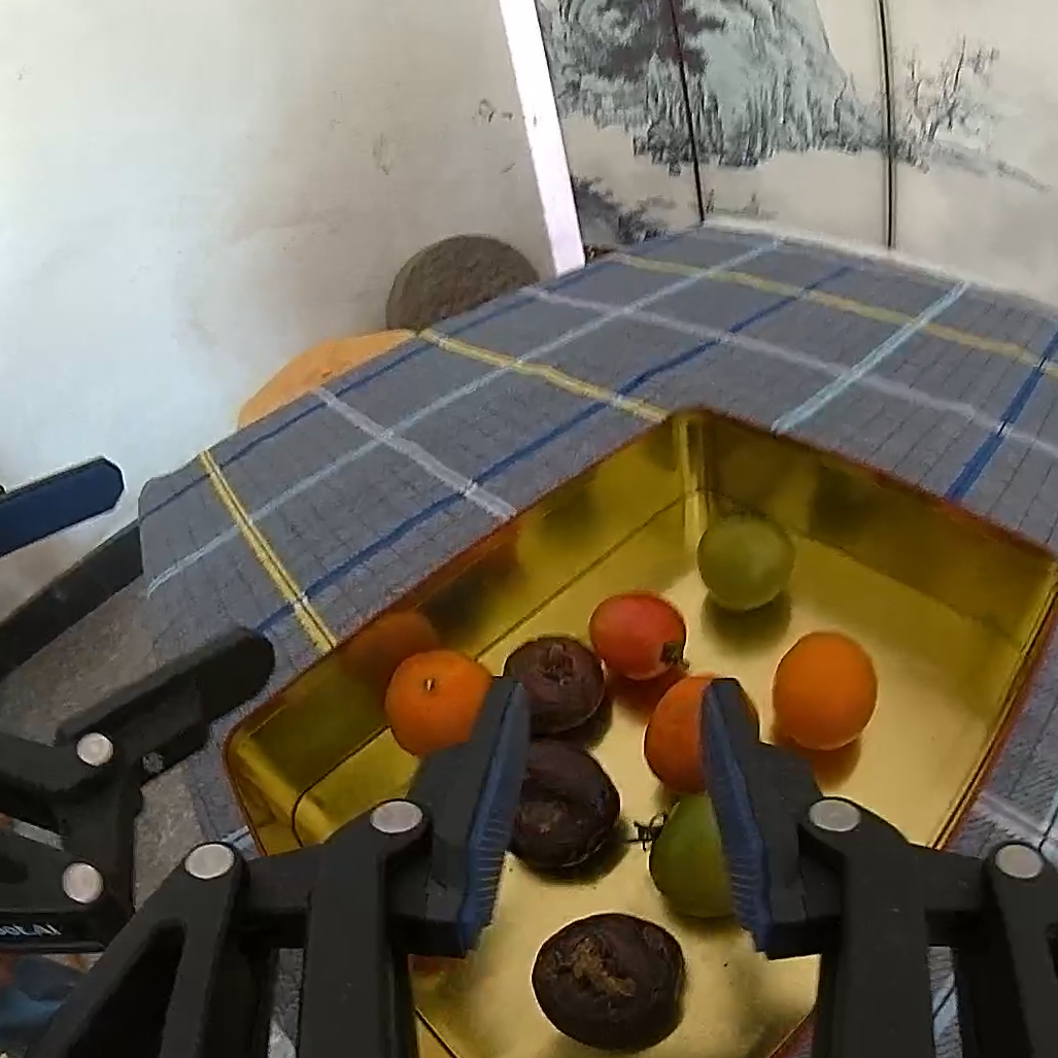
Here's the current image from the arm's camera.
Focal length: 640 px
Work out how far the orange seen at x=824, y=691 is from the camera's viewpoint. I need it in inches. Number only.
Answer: 7.1
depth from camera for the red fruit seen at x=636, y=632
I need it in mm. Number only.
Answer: 212
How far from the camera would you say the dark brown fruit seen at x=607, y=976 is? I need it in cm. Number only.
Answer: 12.6
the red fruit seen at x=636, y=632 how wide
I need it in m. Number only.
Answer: 0.033
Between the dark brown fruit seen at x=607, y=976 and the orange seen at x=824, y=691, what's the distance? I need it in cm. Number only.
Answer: 10.3
